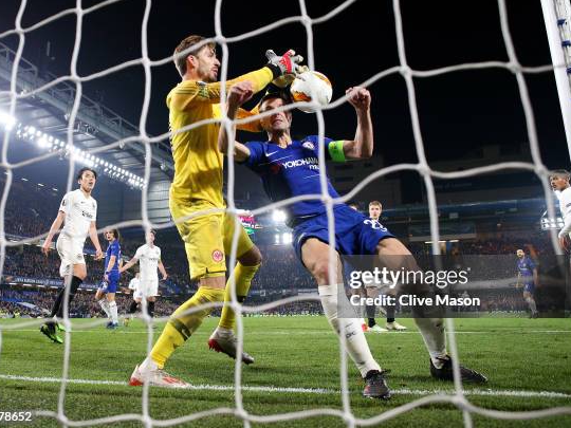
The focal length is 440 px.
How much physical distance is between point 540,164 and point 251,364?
303 cm

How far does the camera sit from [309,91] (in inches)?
116

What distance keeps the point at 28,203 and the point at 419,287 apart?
33.1m

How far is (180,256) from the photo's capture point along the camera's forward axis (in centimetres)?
3694

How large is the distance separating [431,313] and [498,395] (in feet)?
1.80

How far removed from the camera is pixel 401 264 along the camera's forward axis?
268 cm

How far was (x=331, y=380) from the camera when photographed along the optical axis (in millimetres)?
2909

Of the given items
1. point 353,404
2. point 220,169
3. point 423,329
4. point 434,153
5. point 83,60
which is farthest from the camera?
point 434,153

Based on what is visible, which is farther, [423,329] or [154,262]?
[154,262]

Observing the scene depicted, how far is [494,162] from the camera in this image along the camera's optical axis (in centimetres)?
4123

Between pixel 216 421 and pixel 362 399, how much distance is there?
798mm

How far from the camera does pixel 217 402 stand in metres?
2.33

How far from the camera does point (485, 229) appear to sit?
120 feet

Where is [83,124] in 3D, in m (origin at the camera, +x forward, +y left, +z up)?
(23.67, 11.05, 4.90)

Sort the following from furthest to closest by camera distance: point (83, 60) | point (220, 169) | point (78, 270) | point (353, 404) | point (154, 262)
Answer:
point (83, 60)
point (154, 262)
point (78, 270)
point (220, 169)
point (353, 404)

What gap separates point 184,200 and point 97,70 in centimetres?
2121

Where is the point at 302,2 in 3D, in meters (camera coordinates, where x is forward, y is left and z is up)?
(2.10, -0.08, 1.01)

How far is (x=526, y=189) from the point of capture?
124 feet

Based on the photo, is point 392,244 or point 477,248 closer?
point 392,244

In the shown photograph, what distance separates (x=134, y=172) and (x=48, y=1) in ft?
56.8

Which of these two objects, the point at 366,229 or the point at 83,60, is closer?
the point at 366,229

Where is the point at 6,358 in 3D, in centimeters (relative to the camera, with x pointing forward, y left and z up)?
(406, 262, -136)

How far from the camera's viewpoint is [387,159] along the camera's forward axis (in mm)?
40863
